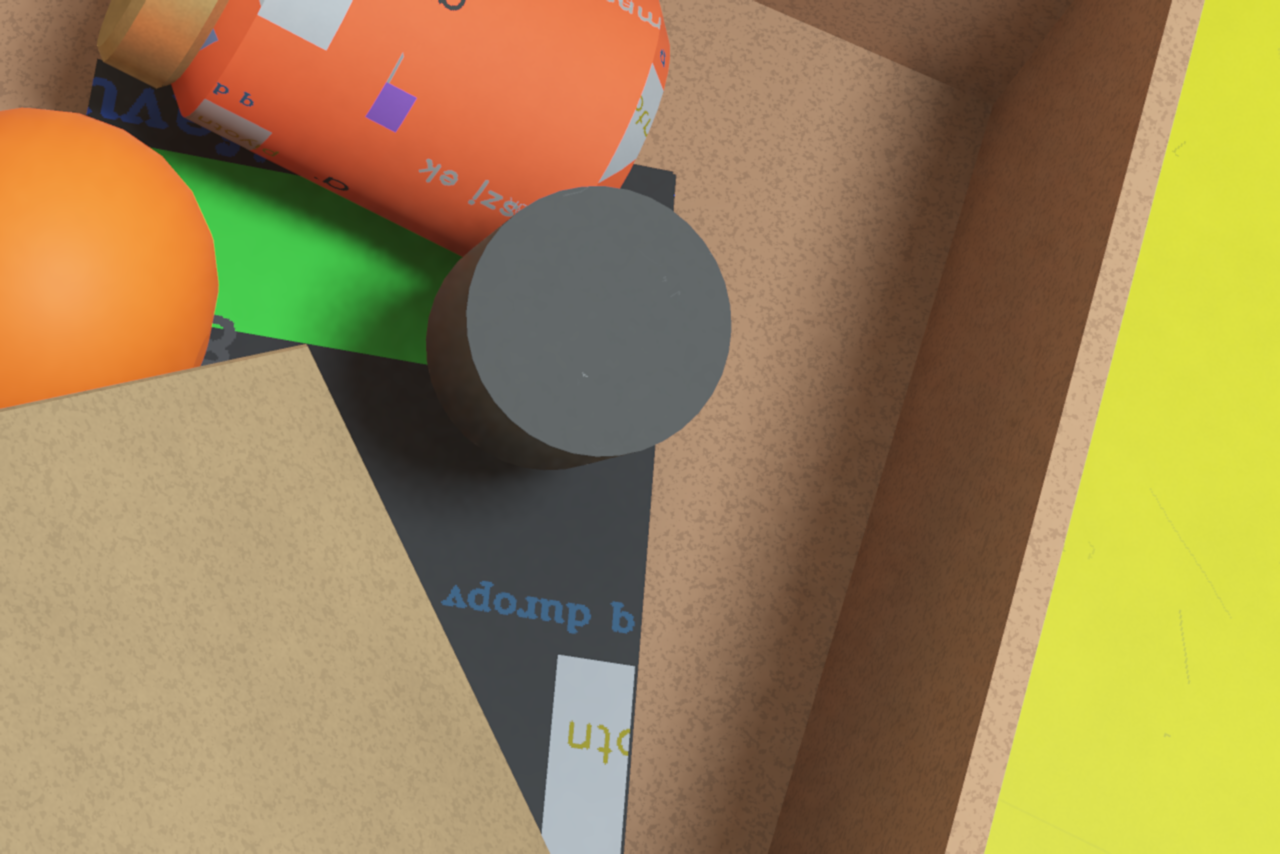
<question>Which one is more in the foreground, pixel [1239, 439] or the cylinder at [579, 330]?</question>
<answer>the cylinder at [579, 330]</answer>
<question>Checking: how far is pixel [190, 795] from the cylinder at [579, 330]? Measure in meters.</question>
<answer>around 0.110 m</answer>
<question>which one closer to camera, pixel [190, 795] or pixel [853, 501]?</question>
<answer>pixel [190, 795]</answer>
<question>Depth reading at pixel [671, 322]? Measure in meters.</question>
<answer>around 0.426 m</answer>
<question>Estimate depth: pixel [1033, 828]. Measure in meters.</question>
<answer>around 0.512 m</answer>
